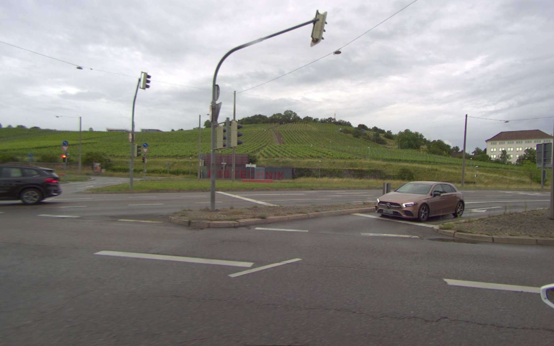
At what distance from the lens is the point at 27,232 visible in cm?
657

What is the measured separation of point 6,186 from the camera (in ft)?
37.5

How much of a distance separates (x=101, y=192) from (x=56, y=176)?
4.74 metres

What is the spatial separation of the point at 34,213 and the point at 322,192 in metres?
16.6

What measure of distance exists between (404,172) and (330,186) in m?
42.7

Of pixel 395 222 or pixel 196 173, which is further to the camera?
pixel 196 173

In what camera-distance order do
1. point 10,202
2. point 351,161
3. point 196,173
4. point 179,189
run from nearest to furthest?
point 10,202 → point 179,189 → point 196,173 → point 351,161

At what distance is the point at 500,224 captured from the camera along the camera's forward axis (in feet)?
28.6

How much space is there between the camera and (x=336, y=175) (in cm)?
6407

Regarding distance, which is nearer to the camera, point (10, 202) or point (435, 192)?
point (435, 192)

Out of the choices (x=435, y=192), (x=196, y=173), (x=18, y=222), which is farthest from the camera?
(x=196, y=173)

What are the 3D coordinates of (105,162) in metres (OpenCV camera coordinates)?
(-40.39, -2.73, 66.08)

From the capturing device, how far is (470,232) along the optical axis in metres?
7.65

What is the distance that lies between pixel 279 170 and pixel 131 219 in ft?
171

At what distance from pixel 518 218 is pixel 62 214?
15.2 m

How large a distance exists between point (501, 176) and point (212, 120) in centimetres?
7697

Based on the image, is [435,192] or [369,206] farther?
[369,206]

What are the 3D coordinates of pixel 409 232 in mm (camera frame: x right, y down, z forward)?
(3644, 1538, 7914)

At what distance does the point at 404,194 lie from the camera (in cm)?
1080

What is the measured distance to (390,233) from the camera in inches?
305

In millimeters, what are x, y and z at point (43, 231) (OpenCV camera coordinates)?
(-5590, 1278, 6733)

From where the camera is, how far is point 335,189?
24241 mm

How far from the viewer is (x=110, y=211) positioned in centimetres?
1021
